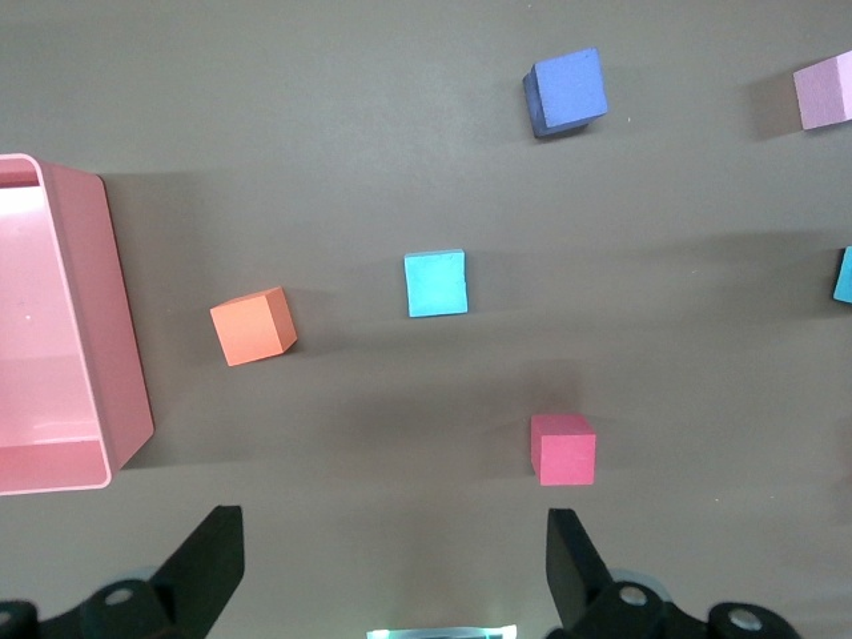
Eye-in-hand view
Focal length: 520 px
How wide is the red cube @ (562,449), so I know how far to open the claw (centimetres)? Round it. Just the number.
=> 7
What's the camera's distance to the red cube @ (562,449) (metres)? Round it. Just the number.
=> 0.55
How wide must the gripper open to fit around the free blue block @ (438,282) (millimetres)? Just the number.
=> 59
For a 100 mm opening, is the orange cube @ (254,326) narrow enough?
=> yes
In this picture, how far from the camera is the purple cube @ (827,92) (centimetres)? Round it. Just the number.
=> 50
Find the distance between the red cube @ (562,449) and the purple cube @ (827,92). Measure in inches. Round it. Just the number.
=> 17
